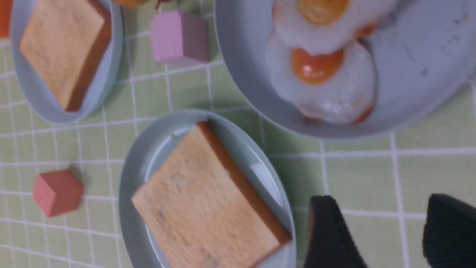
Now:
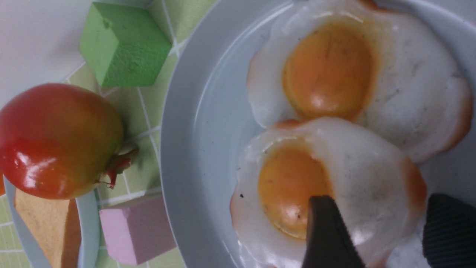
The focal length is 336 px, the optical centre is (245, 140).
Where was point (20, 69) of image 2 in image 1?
out of view
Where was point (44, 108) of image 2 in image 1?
out of view
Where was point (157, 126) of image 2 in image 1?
out of view
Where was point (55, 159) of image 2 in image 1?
out of view
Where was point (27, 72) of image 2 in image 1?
out of view
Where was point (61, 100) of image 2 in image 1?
out of view
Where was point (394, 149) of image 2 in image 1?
out of view
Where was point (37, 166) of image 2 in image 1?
out of view
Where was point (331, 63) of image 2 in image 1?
out of view
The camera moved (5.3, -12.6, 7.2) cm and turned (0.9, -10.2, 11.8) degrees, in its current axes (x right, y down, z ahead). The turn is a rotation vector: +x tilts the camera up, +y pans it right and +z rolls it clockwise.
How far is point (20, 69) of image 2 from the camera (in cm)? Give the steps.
In image 1: out of view, so can't triangulate
Depth ≈ 26.6 cm
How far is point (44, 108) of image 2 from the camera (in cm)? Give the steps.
In image 1: out of view, so can't triangulate
Depth ≈ 20.0 cm
